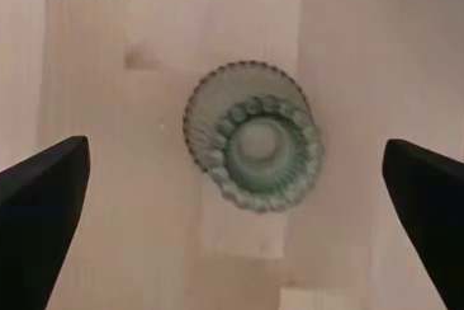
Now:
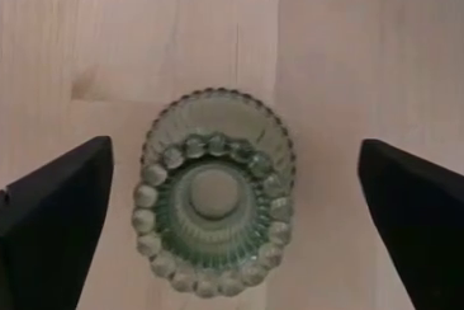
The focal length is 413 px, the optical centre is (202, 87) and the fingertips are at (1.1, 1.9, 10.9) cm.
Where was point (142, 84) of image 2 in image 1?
[183, 56]
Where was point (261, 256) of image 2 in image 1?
[299, 186]
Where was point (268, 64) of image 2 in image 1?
[291, 42]
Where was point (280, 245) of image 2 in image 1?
[310, 183]
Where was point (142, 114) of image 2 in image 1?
[185, 82]
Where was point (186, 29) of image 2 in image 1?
[220, 10]
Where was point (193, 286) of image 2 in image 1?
[251, 205]
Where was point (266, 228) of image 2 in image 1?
[300, 167]
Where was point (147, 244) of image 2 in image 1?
[219, 174]
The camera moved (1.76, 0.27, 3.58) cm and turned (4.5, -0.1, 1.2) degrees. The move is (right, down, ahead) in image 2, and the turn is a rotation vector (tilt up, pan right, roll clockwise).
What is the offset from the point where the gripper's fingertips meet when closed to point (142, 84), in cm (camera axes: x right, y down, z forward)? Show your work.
Same point in image 1: (183, 56)
Lens distortion: small
With the camera's turn undone = (183, 56) rotated by (-4.5, 0.1, -1.2) degrees = (183, 89)
Shift in x = 183 - 142 = 41 px
Pixels from centre = 183 - 202 = -19 px
Depth = (focal length · move right - pixels from centre · move ahead) / shift = (413 · 1.76 - (-19) · 3.58) / 41 = (726.88 - (-68.02)) / 41 = 794.9 / 41 = 19.4 cm
Right of the camera = (x - centre x) · depth / focal length = (142 - 202) · 19.4 / 413 = -2.8 cm
Down from the camera = (y - centre y) · depth / focal length = (84 - 87) · 19.4 / 413 = -0.1 cm
From the fingertips = (right, down, depth) - fingertips = (-2.8, -0.1, 19.4) - (1.1, 1.9, 10.9) = (-3.9, -2.0, 8.5) cm
Is that point where the fingertips would close? no
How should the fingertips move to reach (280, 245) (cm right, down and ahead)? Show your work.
Same point in image 1: (310, 183)
Lens distortion: small
With the camera's turn undone = (310, 183) rotated by (-4.5, 0.1, -1.2) degrees = (315, 216)
Shift in x = 315 - 280 = 35 px
Pixels from centre = 315 - 202 = 113 px
Depth = (focal length · move right - pixels from centre · move ahead) / shift = (413 · 1.76 - 113 · 3.58) / 35 = (726.88 - 404.54) / 35 = 322.34 / 35 = 9.2 cm
Right of the camera = (x - centre x) · depth / focal length = (280 - 202) · 9.2 / 413 = 1.7 cm
Down from the camera = (y - centre y) · depth / focal length = (245 - 87) · 9.2 / 413 = 3.5 cm
From the fingertips = (right, down, depth) - fingertips = (1.7, 3.5, 9.2) - (1.1, 1.9, 10.9) = (0.6, 1.6, -1.7) cm
Is that point where the fingertips would close? yes
